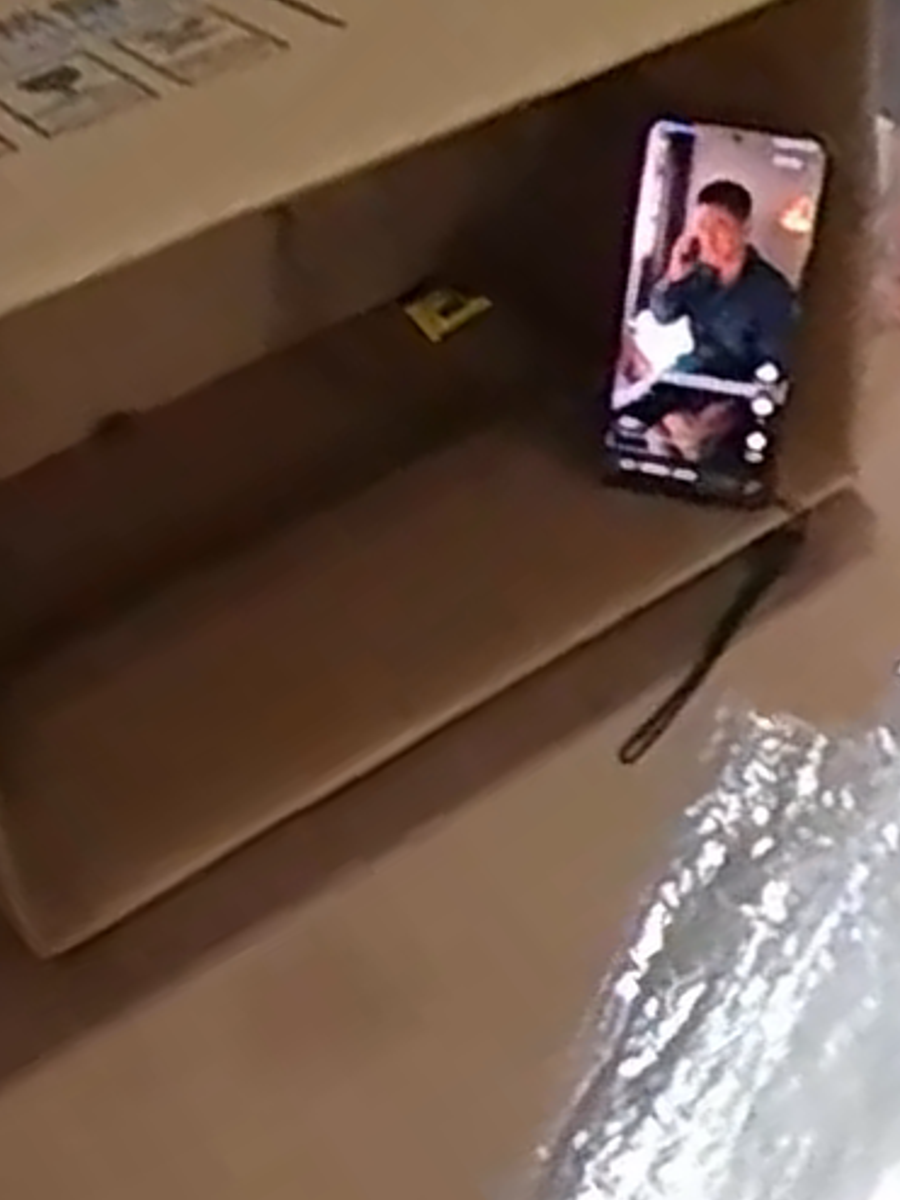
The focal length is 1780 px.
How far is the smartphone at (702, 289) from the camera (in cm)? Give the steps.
Edge pixels: (743, 128), (683, 496)
Actual span parallel to the image plane ≈ 15.1 cm
Apparent span = sqrt((743 - 683)^2 + (496 - 128)^2) = 373 px
Distance = focal length * actual span / apparent span = 1780 * 15.1 / 373 = 72.1 cm
